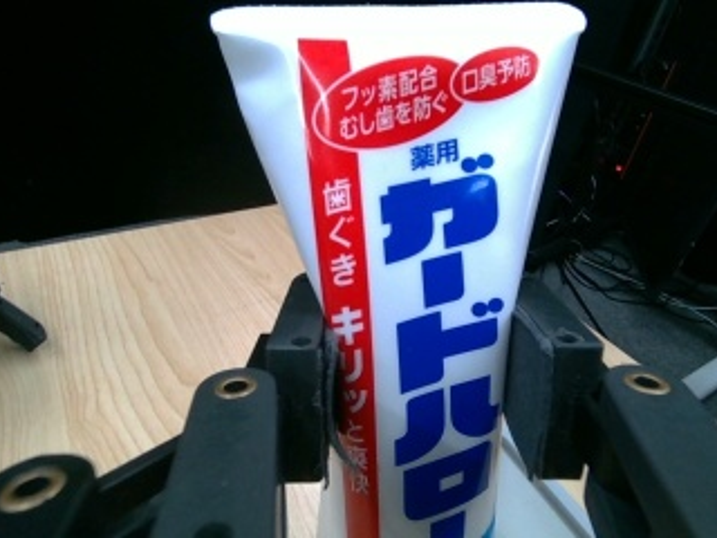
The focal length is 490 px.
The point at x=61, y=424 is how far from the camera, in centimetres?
31.0
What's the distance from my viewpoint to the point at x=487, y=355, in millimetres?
82
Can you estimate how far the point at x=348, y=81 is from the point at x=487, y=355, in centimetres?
4.9
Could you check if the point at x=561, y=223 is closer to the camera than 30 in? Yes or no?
No.
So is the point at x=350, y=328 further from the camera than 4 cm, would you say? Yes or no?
Yes.
